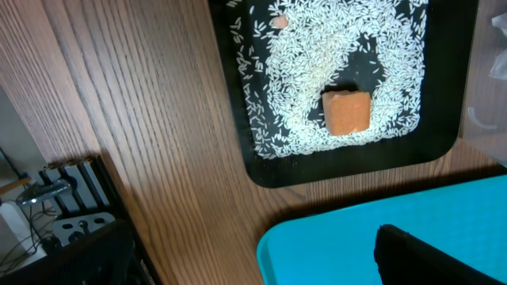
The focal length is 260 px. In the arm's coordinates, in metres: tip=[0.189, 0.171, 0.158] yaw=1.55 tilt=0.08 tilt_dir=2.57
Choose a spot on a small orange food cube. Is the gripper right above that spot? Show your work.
Small orange food cube: pixel (345, 104)
Where the gripper would land: (247, 113)
Error right in the picture ~ 0.085 m
Error up in the picture ~ 0.016 m
Picture right, in the arm's axes = (cos(yaw), sin(yaw)) = (cos(1.55), sin(1.55)) = (0.021, 1.000)
Picture up, in the arm's axes = (-sin(yaw), cos(yaw)) = (-1.000, 0.021)
Move = error right * picture right + error up * picture up = 0.085 * (0.021, 1.000) + 0.016 * (-1.000, 0.021) = (-0.014, 0.085) m
New position = tip + move = (0.189, 0.171) + (-0.014, 0.085) = (0.175, 0.256) m
Distance to move = sqrt((-0.014)**2 + 0.085**2) = 0.086 m
Lined up (within 0.02 m)? 0.086 >= 0.02, so no
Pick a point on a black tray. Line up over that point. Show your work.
Black tray: pixel (414, 149)
Where the gripper would land: (247, 113)
Error right in the picture ~ 0.172 m
Error up in the picture ~ -0.036 m
Picture right, in the arm's axes = (cos(yaw), sin(yaw)) = (cos(1.55), sin(1.55)) = (0.021, 1.000)
Picture up, in the arm's axes = (-sin(yaw), cos(yaw)) = (-1.000, 0.021)
Move = error right * picture right + error up * picture up = 0.172 * (0.021, 1.000) + (-0.036) * (-1.000, 0.021) = (0.040, 0.171) m
New position = tip + move = (0.189, 0.171) + (0.040, 0.171) = (0.229, 0.342) m
Distance to move = sqrt(0.040**2 + 0.171**2) = 0.176 m
Lined up before moving (within 0.02 m)? 0.176 >= 0.02, so no
